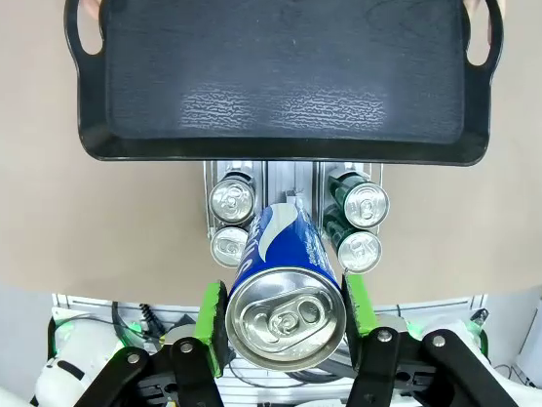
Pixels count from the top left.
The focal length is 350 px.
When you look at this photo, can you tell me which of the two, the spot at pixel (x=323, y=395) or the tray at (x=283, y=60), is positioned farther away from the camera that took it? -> spot at pixel (x=323, y=395)
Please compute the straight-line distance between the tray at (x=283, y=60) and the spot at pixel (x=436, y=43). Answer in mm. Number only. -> 151
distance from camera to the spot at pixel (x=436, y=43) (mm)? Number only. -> 290
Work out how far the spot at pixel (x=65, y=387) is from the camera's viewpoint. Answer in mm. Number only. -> 501
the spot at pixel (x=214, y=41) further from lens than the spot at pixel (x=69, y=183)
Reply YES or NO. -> NO
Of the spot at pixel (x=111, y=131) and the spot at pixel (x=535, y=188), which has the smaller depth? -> spot at pixel (x=111, y=131)
